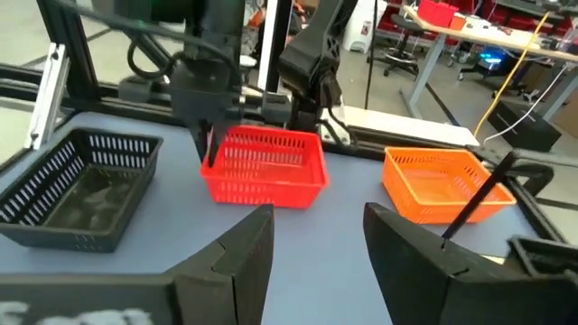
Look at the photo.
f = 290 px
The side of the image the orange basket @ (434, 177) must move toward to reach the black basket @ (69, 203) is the left.
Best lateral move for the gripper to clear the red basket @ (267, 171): right.
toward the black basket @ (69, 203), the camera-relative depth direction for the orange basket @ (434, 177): closer
